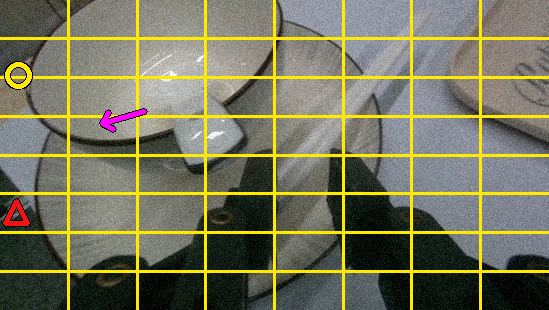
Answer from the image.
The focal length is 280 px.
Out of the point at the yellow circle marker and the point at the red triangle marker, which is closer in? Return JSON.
{"value": "point at the yellow circle marker"}
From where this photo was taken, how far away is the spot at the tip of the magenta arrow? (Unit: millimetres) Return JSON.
{"value_mm": 140}
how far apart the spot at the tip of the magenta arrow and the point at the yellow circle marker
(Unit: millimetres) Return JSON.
{"value_mm": 222}
